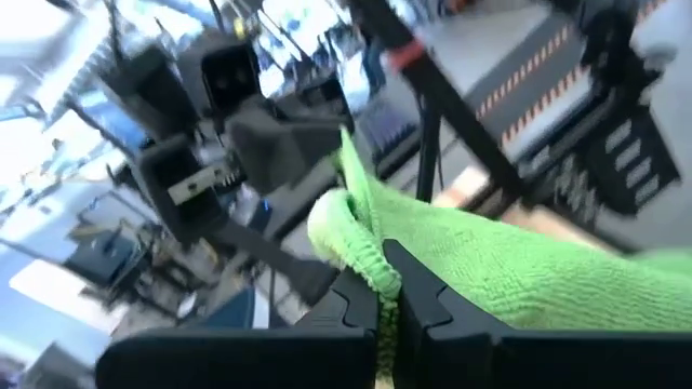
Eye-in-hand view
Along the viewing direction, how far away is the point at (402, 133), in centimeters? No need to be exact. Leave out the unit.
93
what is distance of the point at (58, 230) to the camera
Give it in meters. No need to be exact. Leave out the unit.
3.50
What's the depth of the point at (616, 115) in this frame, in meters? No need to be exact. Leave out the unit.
0.54
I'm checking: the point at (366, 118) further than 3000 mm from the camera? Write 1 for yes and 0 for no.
0
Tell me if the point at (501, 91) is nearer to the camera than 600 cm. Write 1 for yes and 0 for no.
1
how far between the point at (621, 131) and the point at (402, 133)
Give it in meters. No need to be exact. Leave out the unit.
0.48
